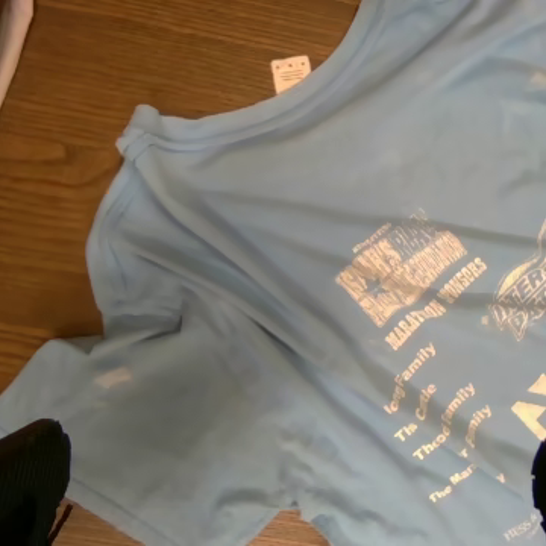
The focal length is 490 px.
Q: Move the end effector until it points at the white size tag — how far in each direction, sideways and vertical (cm)?
A: left by 0.9 cm, then up by 5.0 cm
Q: sideways offset the shirt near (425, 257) vs gripper
Use cm.
A: right by 8.4 cm
Q: What's the distance from my viewpoint to the white size tag (cm)?
A: around 33.4 cm
Q: Along the tool's pointing axis, how far past the tip is the shirt (cm)?
A: around 24.7 cm
